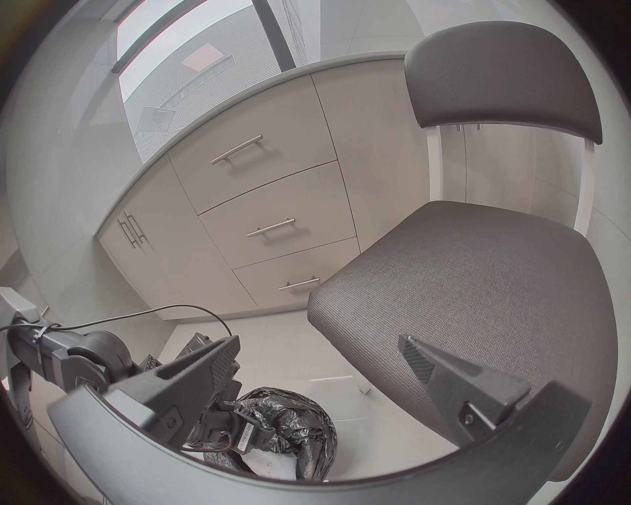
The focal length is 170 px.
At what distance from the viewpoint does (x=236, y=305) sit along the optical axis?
689 mm

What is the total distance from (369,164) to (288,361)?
0.700m

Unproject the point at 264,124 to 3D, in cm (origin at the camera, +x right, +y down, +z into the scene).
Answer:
(-12.1, -30.4, 33.5)

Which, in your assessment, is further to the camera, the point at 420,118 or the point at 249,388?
the point at 249,388

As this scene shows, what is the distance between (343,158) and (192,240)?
0.548m

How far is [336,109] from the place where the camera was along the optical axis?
317mm

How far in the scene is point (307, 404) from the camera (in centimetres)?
27.6

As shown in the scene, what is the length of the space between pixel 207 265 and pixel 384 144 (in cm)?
68.8

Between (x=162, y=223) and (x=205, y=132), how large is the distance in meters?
0.361

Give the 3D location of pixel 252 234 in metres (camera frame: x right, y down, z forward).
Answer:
(-0.181, -0.053, 0.471)

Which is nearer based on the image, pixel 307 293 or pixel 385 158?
pixel 385 158

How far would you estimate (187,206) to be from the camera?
446 millimetres

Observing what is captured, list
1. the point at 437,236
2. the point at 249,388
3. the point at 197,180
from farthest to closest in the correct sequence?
1. the point at 249,388
2. the point at 197,180
3. the point at 437,236

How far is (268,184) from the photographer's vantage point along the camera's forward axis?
1.366 feet

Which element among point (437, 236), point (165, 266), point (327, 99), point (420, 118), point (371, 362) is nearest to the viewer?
point (371, 362)

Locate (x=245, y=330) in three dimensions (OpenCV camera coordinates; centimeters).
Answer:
(-34.2, 37.9, 75.3)

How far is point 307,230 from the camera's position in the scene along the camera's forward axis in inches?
19.40

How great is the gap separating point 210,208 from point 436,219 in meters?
0.563

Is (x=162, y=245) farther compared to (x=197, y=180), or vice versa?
(x=162, y=245)

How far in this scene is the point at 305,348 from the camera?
0.603 meters

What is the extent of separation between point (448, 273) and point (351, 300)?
0.107 m

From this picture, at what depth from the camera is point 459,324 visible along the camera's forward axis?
103 millimetres

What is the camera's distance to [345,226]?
1.582ft
